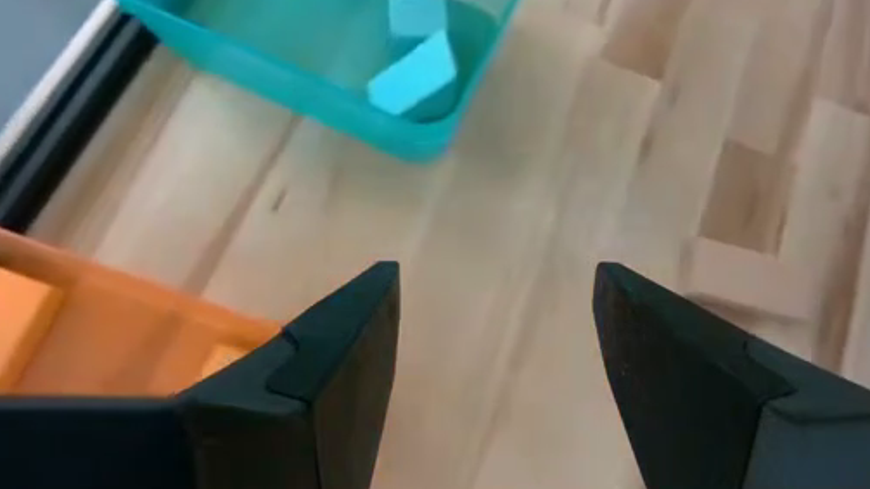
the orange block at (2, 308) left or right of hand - Left.
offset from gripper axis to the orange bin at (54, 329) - Left: 0.201 m, then down: 0.095 m.
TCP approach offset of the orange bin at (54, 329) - 0.129 m.
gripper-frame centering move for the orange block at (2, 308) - Left: 0.215 m, then down: 0.079 m.
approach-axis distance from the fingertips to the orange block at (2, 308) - 0.121 m.
